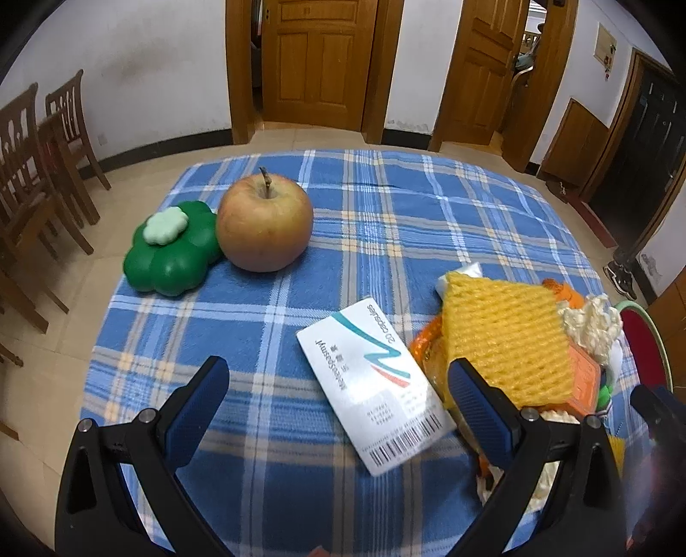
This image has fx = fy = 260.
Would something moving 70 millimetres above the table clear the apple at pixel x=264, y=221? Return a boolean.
True
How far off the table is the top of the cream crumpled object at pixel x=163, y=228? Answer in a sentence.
It reaches 37 millimetres.
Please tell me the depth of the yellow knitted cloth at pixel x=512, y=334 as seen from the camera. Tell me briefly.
Estimated at 118 millimetres.
